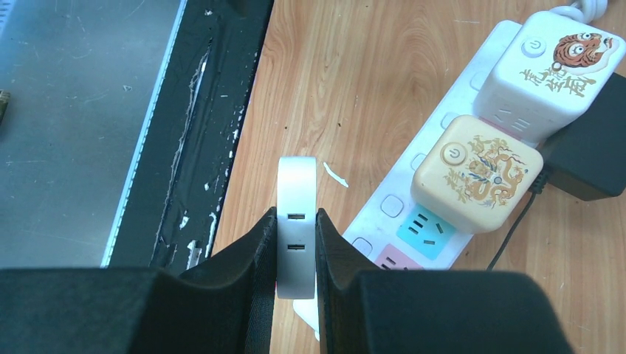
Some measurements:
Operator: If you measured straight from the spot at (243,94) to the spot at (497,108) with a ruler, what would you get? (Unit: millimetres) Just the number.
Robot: 249
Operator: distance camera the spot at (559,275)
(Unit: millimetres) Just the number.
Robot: 237
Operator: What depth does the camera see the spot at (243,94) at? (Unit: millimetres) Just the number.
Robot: 355
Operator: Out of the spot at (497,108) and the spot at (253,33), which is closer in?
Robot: spot at (497,108)
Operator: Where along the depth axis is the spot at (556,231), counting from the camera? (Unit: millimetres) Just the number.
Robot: 244
